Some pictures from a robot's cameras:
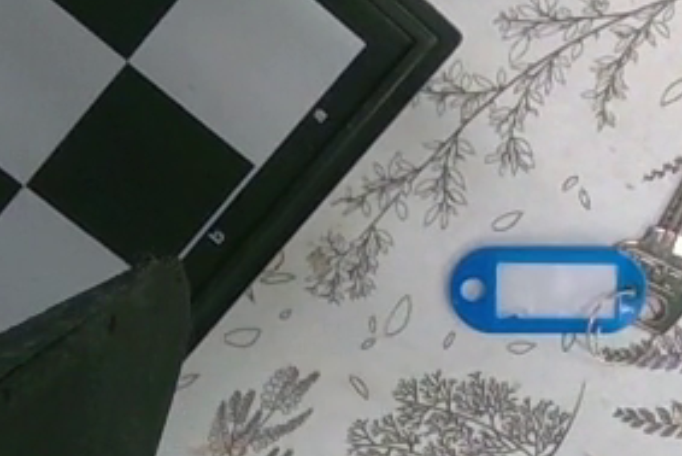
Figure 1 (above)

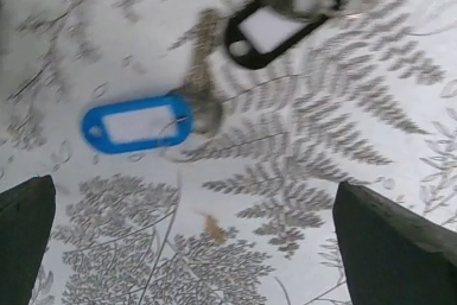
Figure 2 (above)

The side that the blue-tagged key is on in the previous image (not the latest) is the right.
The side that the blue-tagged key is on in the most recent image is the left.
